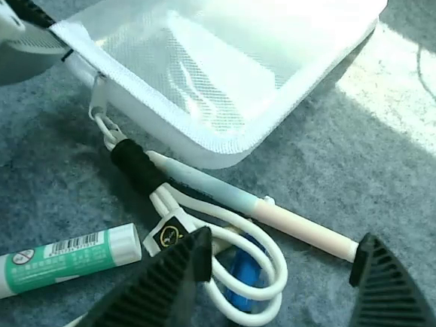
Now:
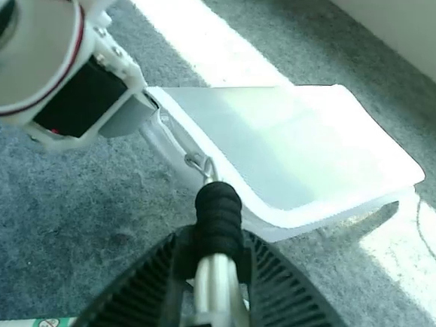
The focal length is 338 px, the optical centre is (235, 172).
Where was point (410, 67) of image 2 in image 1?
out of view
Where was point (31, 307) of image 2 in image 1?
[1, 246]
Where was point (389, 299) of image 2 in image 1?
[396, 160]
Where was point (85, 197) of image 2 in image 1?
[31, 122]
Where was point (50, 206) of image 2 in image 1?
out of view
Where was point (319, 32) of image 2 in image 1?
out of view
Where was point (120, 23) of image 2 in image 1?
out of view
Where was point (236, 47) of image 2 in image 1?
out of view
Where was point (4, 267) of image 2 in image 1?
out of view
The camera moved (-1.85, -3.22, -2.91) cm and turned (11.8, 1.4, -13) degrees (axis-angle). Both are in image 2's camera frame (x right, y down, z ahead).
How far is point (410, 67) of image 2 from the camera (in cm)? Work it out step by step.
Match in image 1: out of view, so can't triangulate
Depth: about 42.4 cm
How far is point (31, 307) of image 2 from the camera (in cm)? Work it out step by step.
Match in image 1: (1, 246)
Lens distortion: small
With the camera's turn undone = (1, 246) rotated by (-11.8, -1.4, 13) degrees = (-44, 263)
Shift in x = -44 - 31 = -75 px
Pixels from centre = -44 - 235 = -279 px
Depth = (focal length * move right - pixels from centre * move ahead) / shift = (338 * (-1.85) - (-279) * (-2.91)) / (-75) = (-625.3 - 811.89) / (-75) = -1437.19 / (-75) = 19.2 cm
